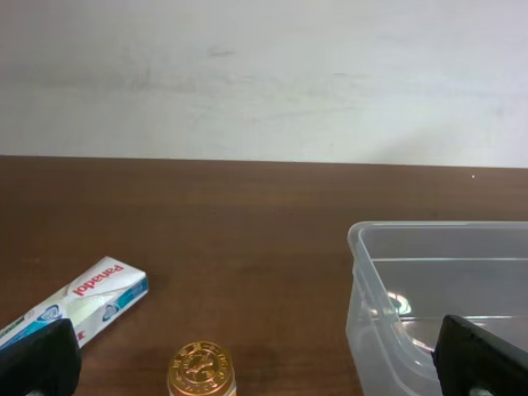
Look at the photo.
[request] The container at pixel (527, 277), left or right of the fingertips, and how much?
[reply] Right: 22.7 cm.
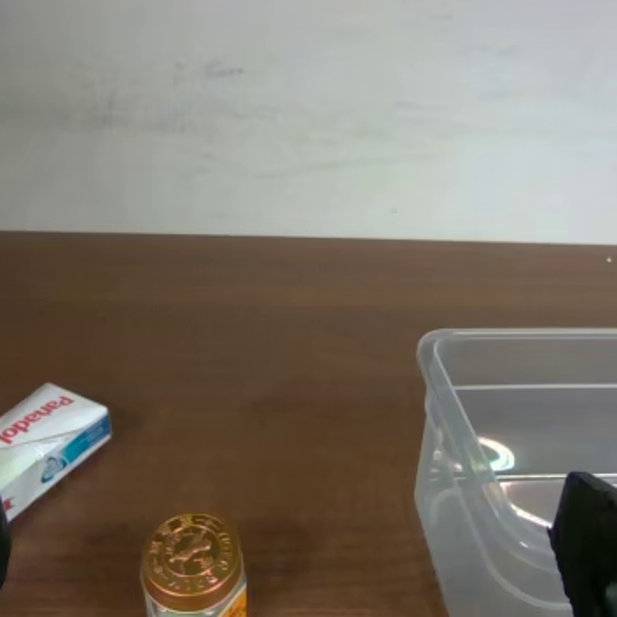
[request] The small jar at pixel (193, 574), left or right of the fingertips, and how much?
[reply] Left: 3.6 cm.
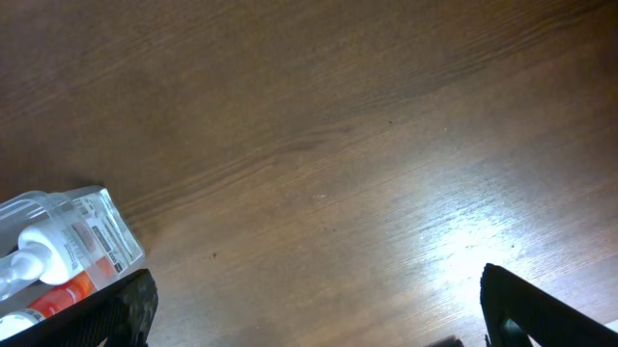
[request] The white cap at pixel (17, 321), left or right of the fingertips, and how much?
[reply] Left: 23.9 cm.
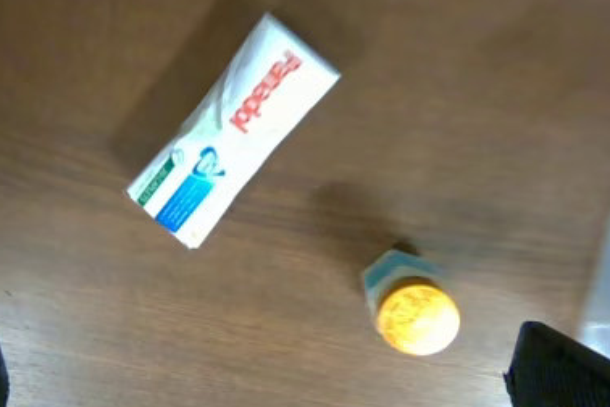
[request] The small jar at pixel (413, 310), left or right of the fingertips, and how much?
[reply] Right: 7.6 cm.
